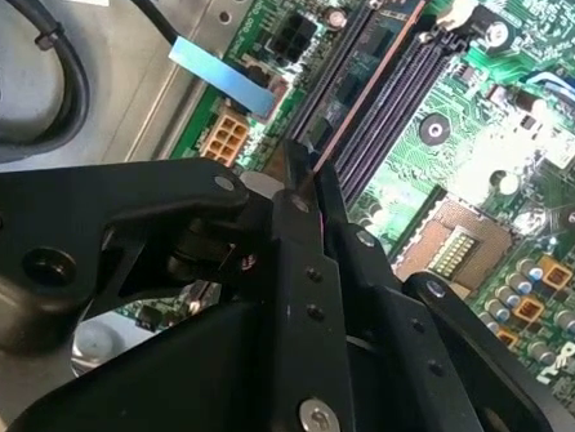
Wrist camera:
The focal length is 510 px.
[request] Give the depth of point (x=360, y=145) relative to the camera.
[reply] 18.1 cm.
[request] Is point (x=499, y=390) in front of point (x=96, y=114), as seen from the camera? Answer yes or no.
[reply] yes
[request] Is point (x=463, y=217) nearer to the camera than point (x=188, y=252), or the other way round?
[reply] Looks like point (x=188, y=252).
